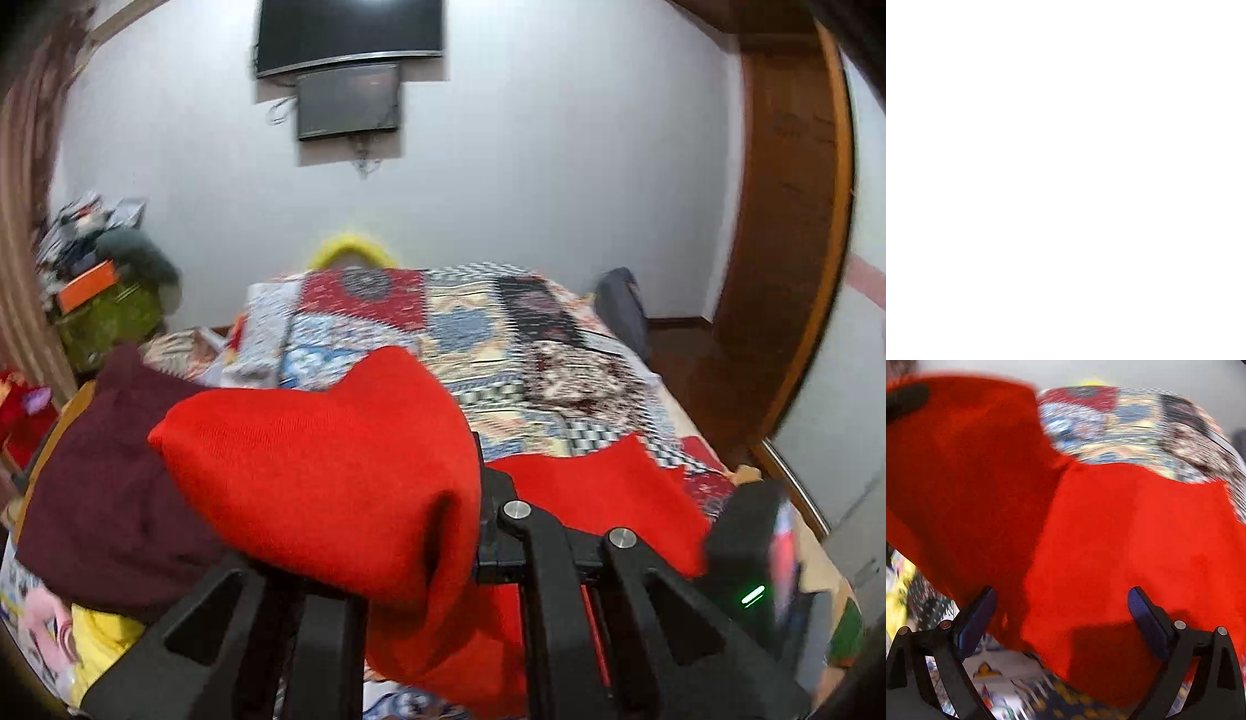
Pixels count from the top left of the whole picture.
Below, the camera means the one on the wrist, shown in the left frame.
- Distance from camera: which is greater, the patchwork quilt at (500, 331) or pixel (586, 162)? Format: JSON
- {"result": "pixel (586, 162)"}
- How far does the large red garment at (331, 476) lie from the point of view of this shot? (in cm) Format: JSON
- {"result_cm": 5.9}
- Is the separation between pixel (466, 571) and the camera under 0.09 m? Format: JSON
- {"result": true}
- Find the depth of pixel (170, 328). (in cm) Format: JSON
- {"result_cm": 136.5}
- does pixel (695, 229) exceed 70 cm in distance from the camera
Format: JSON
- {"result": true}
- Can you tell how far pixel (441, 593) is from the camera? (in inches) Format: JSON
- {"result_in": 2.5}
